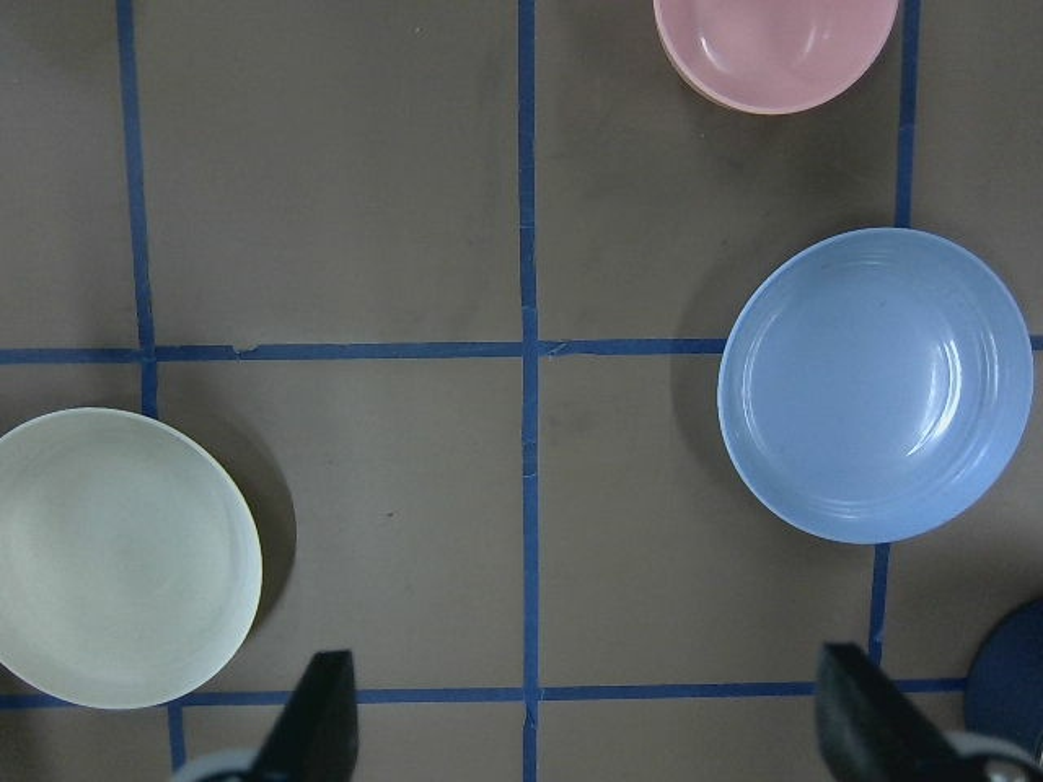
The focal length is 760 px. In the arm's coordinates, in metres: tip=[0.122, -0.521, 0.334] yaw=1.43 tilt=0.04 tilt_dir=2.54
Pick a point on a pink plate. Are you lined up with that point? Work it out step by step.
Pink plate: at (755, 56)
Where the gripper would land: (536, 438)
Offset right in the image ≈ 0.136 m
Offset up in the image ≈ 0.234 m
Image right, in the arm's axes = (cos(yaw), sin(yaw)) = (cos(1.43), sin(1.43)) = (0.140, 0.990)
Image up, in the arm's axes = (-sin(yaw), cos(yaw)) = (-0.990, 0.140)
Move = offset right · image right + offset up · image up = 0.136 · (0.140, 0.990) + 0.234 · (-0.990, 0.140) = (-0.213, 0.167) m
Goal = tip + move = (0.122, -0.521) + (-0.213, 0.167) = (-0.091, -0.354) m
Distance to move = √((-0.213)² + 0.167²) = 0.271 m
Lined up (within 0.02 m)? 0.271 ≥ 0.02, so no
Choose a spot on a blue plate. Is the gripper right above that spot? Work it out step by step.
Blue plate: at (874, 390)
Where the gripper would land: (536, 438)
Offset right in the image ≈ 0.221 m
Offset up in the image ≈ 0.028 m
Image right, in the arm's axes = (cos(yaw), sin(yaw)) = (cos(1.43), sin(1.43)) = (0.140, 0.990)
Image up, in the arm's axes = (-sin(yaw), cos(yaw)) = (-0.990, 0.140)
Move = offset right · image right + offset up · image up = 0.221 · (0.140, 0.990) + 0.028 · (-0.990, 0.140) = (0.003, 0.223) m
Goal = tip + move = (0.122, -0.521) + (0.003, 0.223) = (0.125, -0.298) m
Distance to move = √(0.003² + 0.223²) = 0.223 m
Lined up (within 0.02 m)? 0.223 ≥ 0.02, so no
